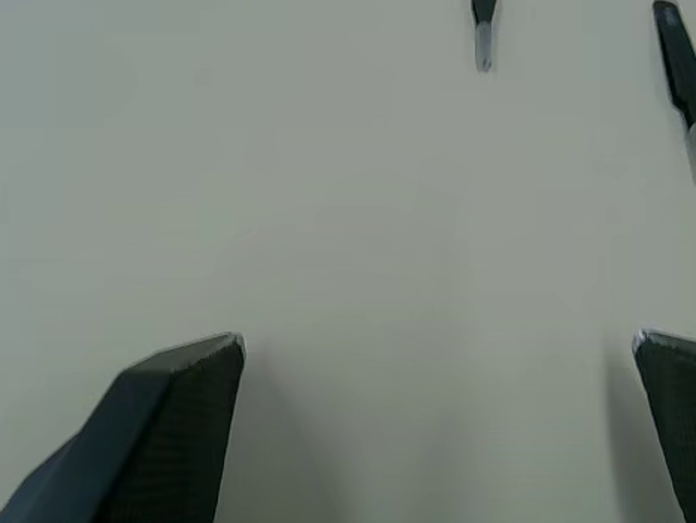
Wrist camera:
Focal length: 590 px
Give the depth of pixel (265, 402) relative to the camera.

10.5 cm

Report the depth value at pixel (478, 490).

9.6 cm

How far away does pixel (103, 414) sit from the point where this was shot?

6.7 cm

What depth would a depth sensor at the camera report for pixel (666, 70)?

17.3 cm

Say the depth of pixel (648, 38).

18.4 cm

